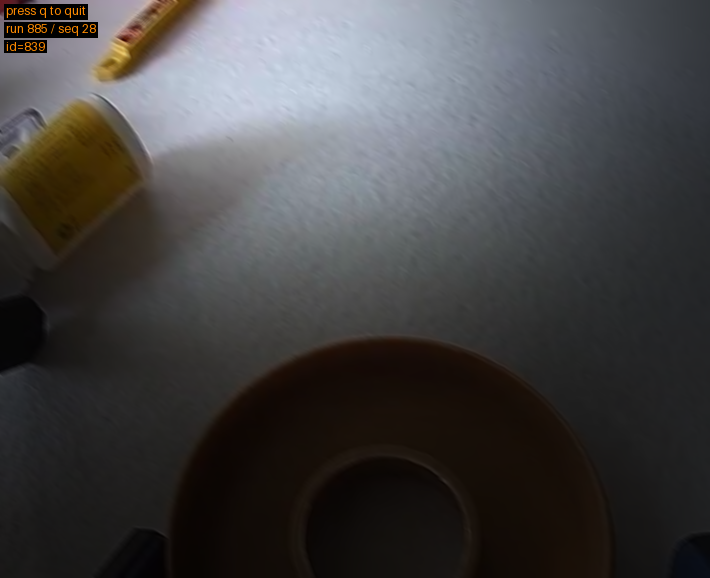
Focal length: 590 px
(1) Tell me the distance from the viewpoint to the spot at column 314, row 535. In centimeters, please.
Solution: 11.0cm.
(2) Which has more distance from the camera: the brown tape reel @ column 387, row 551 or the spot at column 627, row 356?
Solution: That would be the spot at column 627, row 356.
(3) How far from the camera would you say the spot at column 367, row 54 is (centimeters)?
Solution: Roughly 21.4cm from the viewpoint.
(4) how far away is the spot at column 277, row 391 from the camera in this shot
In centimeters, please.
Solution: About 12.0cm from the camera.
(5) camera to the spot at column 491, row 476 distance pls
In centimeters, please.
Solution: 10.8cm or so.
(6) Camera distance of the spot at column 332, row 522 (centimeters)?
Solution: It's roughly 11.1cm from the lens.
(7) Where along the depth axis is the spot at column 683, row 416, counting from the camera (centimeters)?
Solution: Depth: 11.7cm.
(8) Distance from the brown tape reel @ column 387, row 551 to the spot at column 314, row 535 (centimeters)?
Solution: Just about 1.5cm.
